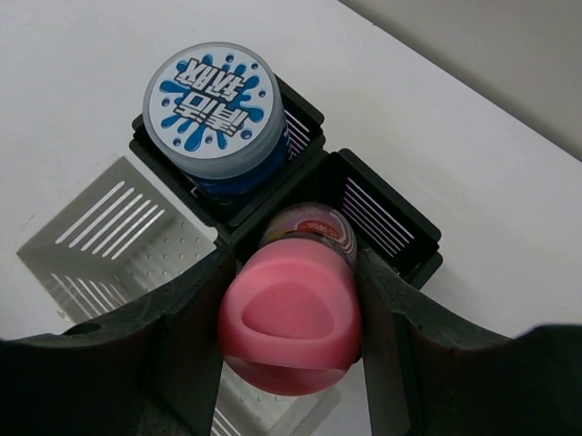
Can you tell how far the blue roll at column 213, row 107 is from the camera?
7 inches, roughly.

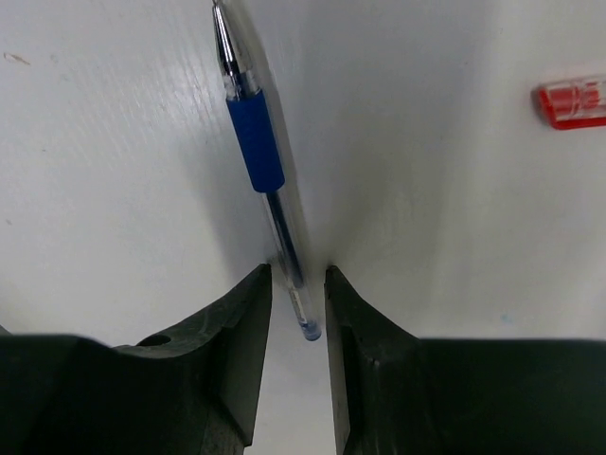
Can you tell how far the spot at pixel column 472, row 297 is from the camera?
6 inches, roughly.

